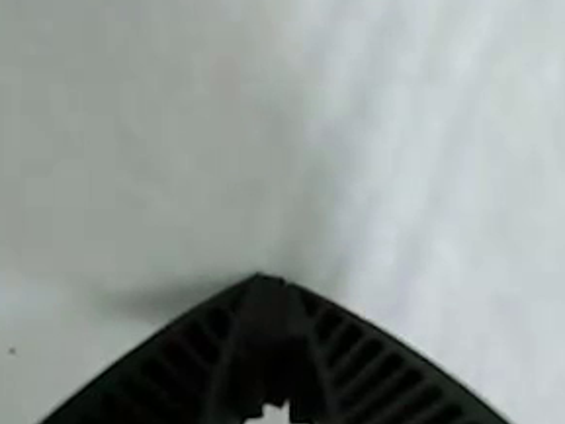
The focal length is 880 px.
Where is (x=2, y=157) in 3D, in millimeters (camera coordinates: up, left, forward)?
(7, 37, 119)

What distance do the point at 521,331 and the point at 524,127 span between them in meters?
0.03

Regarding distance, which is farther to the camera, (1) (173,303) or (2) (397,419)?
(1) (173,303)

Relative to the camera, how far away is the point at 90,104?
116 mm

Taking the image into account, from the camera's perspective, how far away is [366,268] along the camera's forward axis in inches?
4.75

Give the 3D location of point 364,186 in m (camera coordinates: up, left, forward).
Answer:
(0.003, -0.011, 0.117)

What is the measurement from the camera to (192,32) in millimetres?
112

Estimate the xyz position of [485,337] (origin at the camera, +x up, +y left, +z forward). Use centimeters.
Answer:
(-1.7, -2.8, 12.3)

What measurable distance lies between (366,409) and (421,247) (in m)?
0.03

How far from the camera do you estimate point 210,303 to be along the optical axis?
11.7 centimetres

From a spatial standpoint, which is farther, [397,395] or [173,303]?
[173,303]

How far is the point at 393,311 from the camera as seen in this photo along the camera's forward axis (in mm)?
122

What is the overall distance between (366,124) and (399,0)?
1.6 centimetres

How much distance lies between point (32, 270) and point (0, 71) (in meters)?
0.03

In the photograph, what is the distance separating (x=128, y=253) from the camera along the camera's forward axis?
0.12 meters

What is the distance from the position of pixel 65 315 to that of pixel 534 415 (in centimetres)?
6.8

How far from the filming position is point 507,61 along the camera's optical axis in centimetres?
11.0

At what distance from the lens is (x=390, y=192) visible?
0.12 m

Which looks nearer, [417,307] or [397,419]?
[397,419]

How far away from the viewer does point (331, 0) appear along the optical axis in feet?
0.36
